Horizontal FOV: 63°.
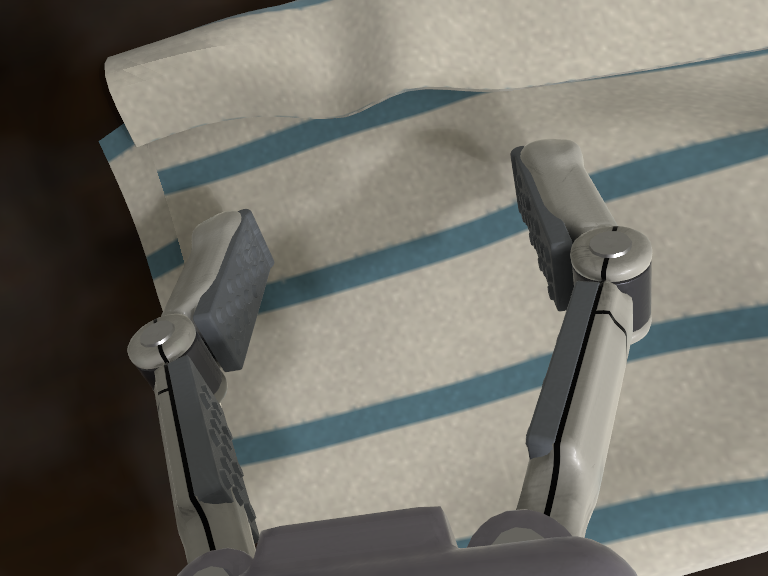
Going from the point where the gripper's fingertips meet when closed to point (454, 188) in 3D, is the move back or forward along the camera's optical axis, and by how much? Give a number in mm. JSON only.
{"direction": "forward", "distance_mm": 34}

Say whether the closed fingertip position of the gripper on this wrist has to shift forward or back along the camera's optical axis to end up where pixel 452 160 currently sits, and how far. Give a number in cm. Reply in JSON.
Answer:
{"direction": "forward", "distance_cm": 3.4}

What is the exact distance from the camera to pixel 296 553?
0.210 feet

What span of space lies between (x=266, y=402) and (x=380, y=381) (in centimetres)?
3.2

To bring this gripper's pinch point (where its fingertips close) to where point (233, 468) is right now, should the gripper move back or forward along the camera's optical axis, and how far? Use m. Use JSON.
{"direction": "back", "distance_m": 0.033}

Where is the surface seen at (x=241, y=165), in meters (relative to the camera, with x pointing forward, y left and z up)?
(0.176, 0.040, 0.034)

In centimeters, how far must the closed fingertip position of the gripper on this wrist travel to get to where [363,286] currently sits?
4.1

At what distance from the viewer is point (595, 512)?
148 mm

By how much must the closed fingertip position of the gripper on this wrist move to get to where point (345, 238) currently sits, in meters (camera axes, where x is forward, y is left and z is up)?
(0.041, 0.011, 0.003)

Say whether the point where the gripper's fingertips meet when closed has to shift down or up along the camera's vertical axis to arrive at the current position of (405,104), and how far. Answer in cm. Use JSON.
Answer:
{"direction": "up", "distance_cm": 3.9}

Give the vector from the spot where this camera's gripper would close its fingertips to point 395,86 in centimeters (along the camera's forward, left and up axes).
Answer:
(2.4, -0.3, 3.9)

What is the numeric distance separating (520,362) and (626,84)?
0.240 feet

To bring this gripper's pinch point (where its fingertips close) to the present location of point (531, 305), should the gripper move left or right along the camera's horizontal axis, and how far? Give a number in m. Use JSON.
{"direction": "right", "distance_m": 0.038}

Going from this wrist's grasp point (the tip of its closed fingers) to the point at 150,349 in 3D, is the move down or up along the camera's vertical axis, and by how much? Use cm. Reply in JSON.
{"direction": "down", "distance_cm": 2.1}

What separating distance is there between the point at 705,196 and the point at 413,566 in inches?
4.40

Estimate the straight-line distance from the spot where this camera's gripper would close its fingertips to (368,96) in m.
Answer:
0.048

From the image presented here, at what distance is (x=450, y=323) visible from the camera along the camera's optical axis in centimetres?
16.4

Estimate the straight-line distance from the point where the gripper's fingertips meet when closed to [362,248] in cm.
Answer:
4.0

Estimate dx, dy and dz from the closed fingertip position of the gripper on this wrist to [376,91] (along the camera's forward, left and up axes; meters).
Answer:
(0.027, 0.002, 0.039)

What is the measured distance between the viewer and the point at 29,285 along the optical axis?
0.626 feet
